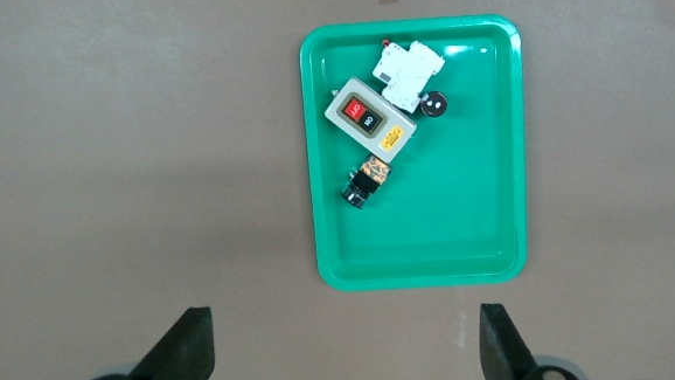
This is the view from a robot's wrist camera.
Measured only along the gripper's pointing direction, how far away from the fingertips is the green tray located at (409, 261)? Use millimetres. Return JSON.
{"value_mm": 423}
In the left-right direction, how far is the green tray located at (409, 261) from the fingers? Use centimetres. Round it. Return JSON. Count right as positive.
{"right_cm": 5}
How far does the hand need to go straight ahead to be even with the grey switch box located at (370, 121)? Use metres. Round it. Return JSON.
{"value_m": 0.37}
